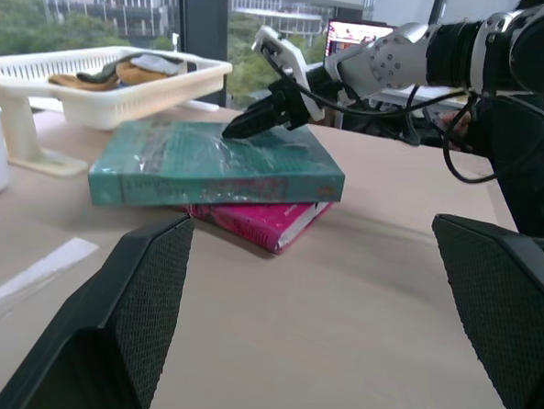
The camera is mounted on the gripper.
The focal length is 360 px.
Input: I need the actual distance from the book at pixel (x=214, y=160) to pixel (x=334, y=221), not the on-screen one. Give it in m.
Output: 0.143 m
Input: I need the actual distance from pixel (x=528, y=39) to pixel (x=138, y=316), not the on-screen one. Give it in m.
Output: 0.316 m
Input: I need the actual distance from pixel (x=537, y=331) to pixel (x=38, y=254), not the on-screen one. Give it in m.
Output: 0.344 m
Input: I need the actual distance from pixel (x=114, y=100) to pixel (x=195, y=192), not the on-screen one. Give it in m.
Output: 0.177 m
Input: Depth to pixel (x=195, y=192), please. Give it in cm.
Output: 33.8 cm
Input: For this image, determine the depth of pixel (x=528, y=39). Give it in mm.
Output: 255 mm
